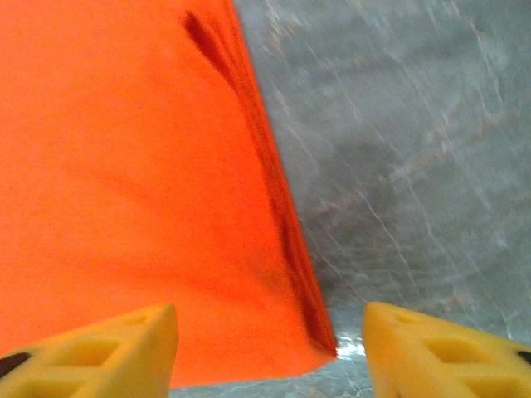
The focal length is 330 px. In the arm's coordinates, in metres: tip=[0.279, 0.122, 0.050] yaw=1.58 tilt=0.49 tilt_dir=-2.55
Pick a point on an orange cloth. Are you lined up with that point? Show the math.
Orange cloth: at (144, 194)
Spot straight below the gripper: (294, 282)
Error right in the picture ≈ -0.067 m
Error up in the picture ≈ 0.034 m
Picture right, in the arm's axes = (cos(yaw), sin(yaw)) = (cos(1.58), sin(1.58)) = (-0.009, 1.000)
Picture up, in the arm's axes = (-sin(yaw), cos(yaw)) = (-1.000, -0.009)
Move = error right × picture right + error up × picture up = -0.067 × (-0.009, 1.000) + 0.034 × (-1.000, -0.009) = (-0.033, -0.067) m
Goal = tip + move = (0.279, 0.122) + (-0.033, -0.067) = (0.246, 0.055) m
Distance to move = √((-0.033)² + (-0.067)²) = 0.075 m
Lined up (within 0.02 m)? 0.075 ≥ 0.02, so no
